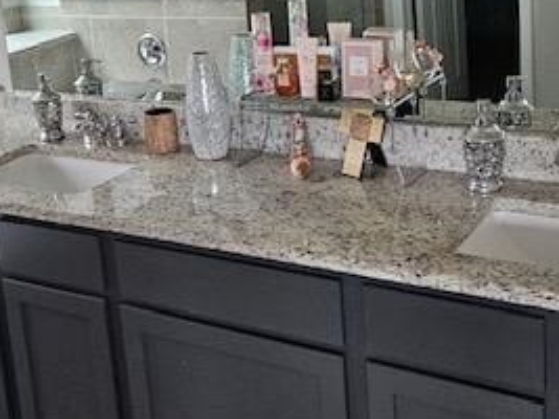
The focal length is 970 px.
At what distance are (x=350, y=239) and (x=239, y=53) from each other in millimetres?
803

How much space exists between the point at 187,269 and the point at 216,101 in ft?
1.75

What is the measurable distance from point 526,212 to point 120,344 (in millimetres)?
916

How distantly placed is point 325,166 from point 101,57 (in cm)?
79

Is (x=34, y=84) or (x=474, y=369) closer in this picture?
(x=474, y=369)

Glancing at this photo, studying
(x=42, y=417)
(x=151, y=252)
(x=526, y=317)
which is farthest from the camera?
(x=42, y=417)

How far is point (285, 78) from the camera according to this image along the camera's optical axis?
95.7 inches

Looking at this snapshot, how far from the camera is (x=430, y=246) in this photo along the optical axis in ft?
6.03

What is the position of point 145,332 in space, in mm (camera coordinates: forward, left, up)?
(2128, 292, -263)

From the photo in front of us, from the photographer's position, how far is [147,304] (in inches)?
83.0

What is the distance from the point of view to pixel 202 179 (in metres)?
2.30

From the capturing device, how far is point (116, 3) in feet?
8.66

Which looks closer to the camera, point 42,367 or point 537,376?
point 537,376

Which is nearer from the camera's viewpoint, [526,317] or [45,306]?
[526,317]

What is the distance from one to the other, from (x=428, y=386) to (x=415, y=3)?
0.88m

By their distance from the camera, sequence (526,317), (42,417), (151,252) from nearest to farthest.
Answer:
(526,317), (151,252), (42,417)

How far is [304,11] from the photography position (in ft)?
7.77

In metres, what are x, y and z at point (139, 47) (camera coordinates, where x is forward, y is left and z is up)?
(2.66, 0.39, 0.45)

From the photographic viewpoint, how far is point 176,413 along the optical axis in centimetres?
217

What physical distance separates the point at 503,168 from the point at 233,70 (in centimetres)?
74

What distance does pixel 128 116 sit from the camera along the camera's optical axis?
267 cm

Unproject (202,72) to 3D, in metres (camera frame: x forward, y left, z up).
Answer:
(2.36, 0.19, 0.34)

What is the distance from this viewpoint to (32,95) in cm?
279
